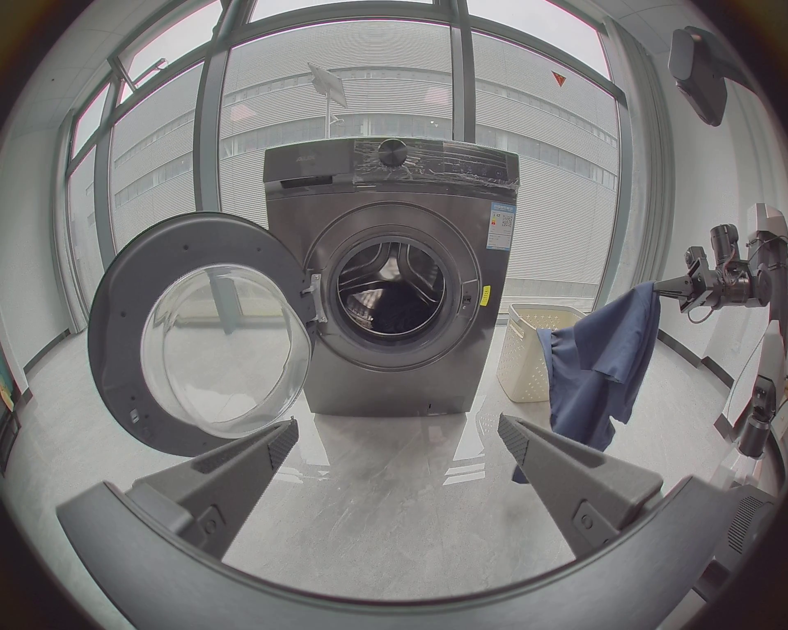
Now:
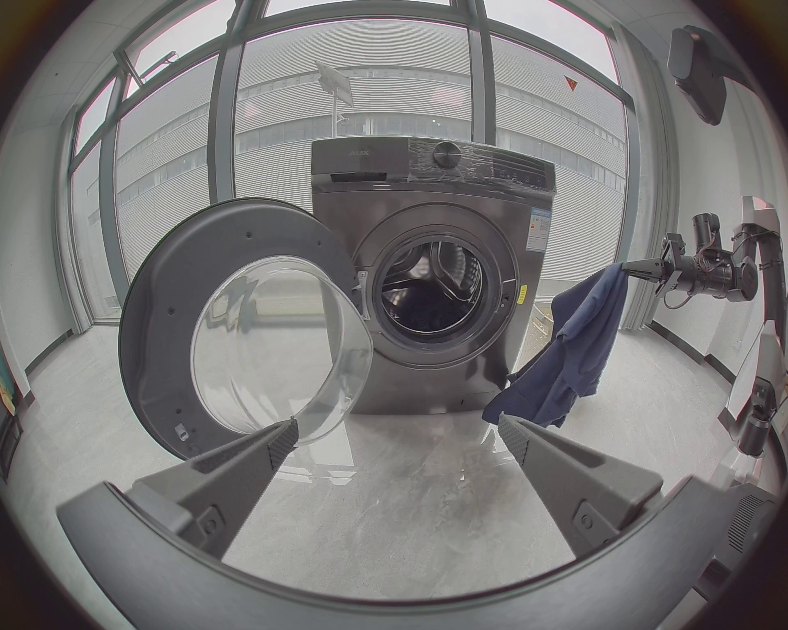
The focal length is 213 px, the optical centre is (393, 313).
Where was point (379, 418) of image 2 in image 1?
[346, 420]
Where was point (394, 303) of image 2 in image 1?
[368, 304]
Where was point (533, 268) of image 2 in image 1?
[497, 267]
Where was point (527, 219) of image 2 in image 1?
[487, 215]
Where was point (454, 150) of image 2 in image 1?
[400, 147]
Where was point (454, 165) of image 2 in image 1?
[400, 162]
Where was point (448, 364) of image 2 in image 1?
[411, 367]
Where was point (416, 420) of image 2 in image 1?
[383, 423]
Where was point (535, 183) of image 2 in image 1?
[494, 176]
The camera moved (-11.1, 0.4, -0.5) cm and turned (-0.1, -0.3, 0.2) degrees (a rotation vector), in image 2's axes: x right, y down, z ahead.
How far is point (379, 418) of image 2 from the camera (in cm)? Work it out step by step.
In image 1: (346, 420)
Lens distortion: too large to triangulate
Estimated depth ≈ 71.9 cm
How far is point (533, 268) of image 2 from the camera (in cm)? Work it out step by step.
In image 1: (497, 267)
Lens distortion: too large to triangulate
Estimated depth ≈ 49.7 cm
